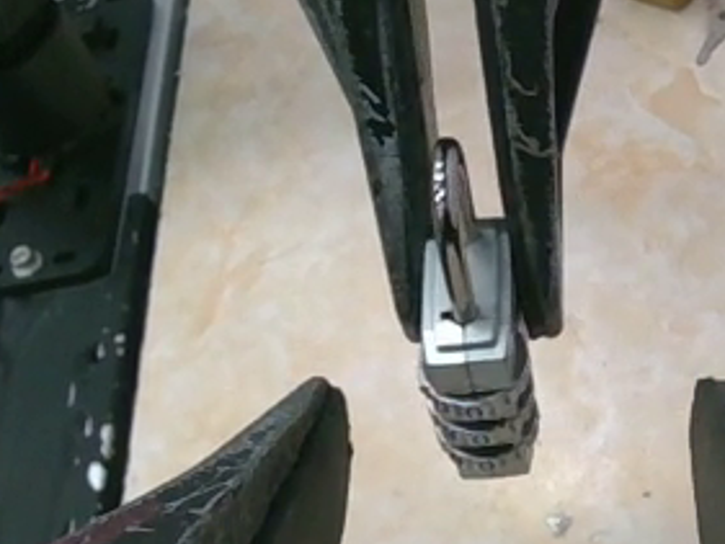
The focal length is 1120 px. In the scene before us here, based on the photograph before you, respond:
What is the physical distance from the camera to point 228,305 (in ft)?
1.605

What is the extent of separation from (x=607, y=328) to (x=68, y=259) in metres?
0.247

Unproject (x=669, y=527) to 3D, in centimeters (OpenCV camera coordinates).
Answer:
(10.4, 8.6, 36.8)

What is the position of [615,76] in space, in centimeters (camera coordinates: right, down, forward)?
(11.6, -9.0, 49.8)

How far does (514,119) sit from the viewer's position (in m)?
0.134

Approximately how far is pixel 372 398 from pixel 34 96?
221 mm

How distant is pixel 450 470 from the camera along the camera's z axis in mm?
409

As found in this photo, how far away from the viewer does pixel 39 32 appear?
52.3cm

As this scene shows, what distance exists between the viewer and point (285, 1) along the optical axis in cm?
60.6

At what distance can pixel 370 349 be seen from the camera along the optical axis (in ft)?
1.482

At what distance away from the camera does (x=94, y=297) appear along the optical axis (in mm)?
512

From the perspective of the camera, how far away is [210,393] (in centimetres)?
46.5

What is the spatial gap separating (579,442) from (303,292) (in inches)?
5.58

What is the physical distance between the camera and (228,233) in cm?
51.6

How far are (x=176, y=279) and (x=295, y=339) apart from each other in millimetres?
71

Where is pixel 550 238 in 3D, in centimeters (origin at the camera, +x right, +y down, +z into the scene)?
(2.4, -0.4, 14.1)

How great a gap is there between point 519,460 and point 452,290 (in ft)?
0.094
